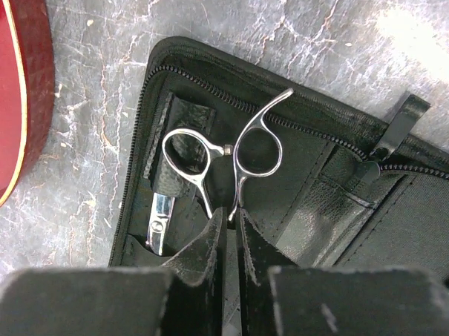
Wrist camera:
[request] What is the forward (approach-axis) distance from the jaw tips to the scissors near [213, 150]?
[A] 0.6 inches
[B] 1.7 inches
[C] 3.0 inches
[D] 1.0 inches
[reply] A
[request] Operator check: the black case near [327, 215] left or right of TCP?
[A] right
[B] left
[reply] A
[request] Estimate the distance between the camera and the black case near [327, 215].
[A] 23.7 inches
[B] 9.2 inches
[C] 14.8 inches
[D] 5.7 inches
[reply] D
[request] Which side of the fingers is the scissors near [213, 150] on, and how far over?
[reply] 0.3 inches left
